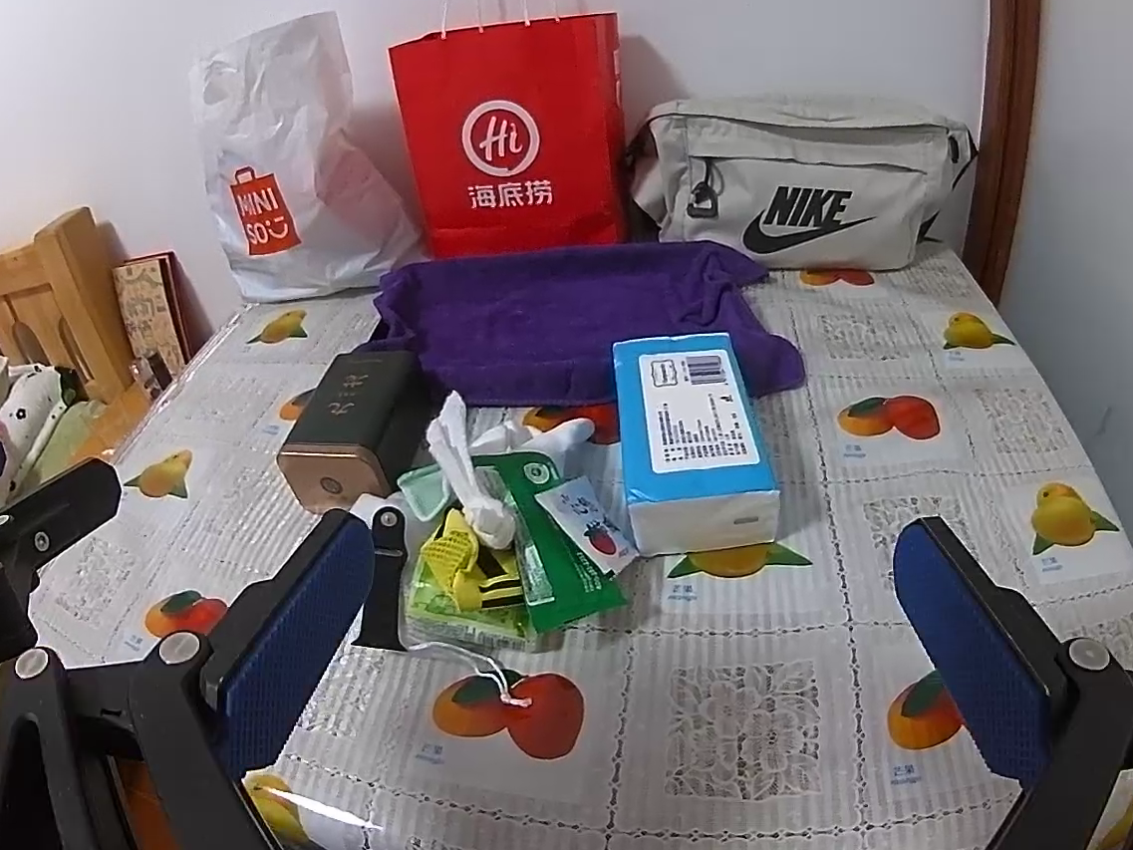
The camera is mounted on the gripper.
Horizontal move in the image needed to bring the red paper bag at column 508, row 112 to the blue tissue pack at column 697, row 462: right.
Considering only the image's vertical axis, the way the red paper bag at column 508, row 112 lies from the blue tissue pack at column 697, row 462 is up.
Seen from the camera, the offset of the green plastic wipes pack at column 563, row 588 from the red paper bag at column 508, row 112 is 9.3 cm to the right, 36.7 cm down and 28.9 cm back.
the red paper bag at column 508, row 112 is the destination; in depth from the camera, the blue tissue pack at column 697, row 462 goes farther
